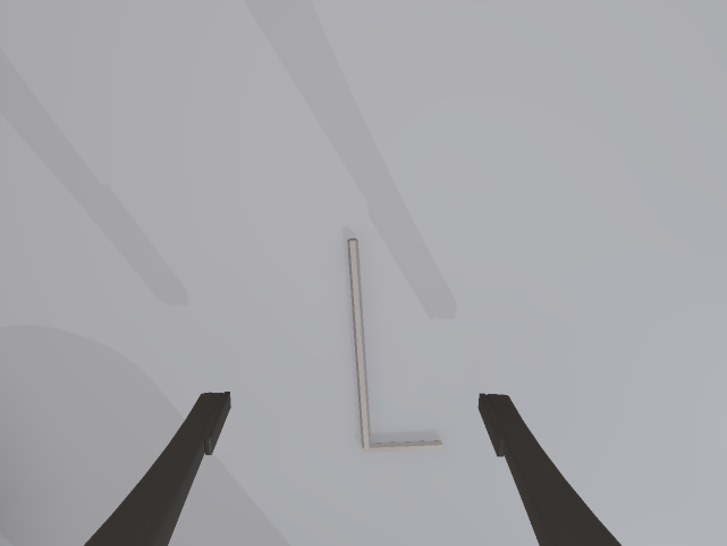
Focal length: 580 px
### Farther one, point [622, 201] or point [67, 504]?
point [67, 504]

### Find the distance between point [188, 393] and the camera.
17.9 cm

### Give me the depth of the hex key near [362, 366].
17.3 cm

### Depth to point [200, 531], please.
19.3 cm

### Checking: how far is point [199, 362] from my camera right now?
17.6 cm

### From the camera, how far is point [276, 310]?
17.1 cm

